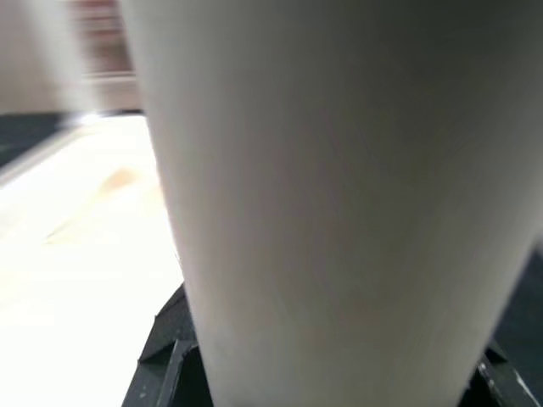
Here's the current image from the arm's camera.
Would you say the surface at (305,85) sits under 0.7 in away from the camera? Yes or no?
No
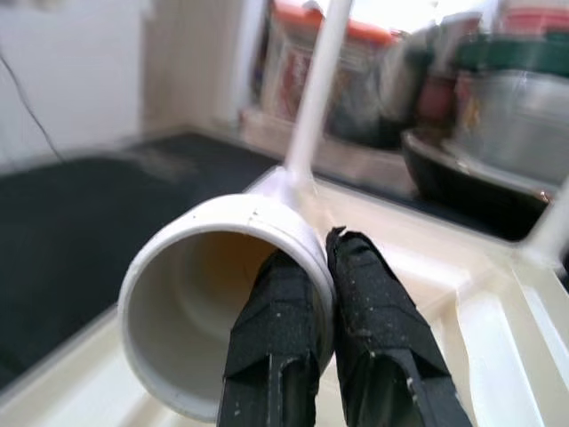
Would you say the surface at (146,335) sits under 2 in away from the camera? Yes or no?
No
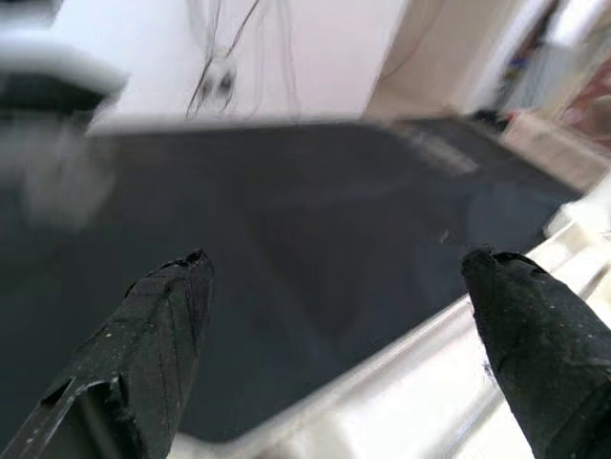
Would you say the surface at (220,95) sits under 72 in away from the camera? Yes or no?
Yes
